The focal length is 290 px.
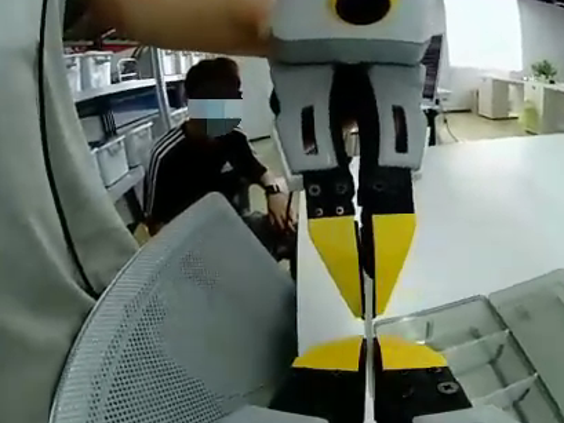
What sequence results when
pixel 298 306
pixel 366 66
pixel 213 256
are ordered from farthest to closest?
1. pixel 298 306
2. pixel 213 256
3. pixel 366 66

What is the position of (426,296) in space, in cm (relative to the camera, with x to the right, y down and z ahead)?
(16.7, 10.4, 30.4)

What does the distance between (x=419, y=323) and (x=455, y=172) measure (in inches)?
18.85

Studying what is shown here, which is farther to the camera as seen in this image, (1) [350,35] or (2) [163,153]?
(2) [163,153]

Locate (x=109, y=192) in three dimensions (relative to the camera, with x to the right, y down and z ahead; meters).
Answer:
(-1.062, -0.107, 1.538)

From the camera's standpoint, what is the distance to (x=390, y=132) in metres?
0.130

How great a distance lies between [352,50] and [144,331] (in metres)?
0.245

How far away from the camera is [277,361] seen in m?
0.302

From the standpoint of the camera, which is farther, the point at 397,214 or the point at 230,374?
the point at 230,374

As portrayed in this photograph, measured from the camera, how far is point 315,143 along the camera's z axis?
0.134 meters

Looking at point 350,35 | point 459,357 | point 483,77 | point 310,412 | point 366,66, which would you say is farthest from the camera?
point 483,77

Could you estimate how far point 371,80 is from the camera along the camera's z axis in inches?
5.33

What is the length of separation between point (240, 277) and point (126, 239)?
13.8 cm

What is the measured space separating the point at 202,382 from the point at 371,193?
0.221 metres

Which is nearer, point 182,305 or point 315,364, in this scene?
point 315,364

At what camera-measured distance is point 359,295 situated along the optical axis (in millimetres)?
121

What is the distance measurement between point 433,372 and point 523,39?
5.700m

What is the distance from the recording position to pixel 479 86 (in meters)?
3.608

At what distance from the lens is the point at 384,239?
121 mm

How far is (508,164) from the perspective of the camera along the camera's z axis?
556 mm

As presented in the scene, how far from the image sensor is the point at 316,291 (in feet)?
1.209

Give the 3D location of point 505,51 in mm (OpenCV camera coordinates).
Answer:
(3511, -2763, 3233)

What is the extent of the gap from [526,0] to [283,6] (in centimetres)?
591.1
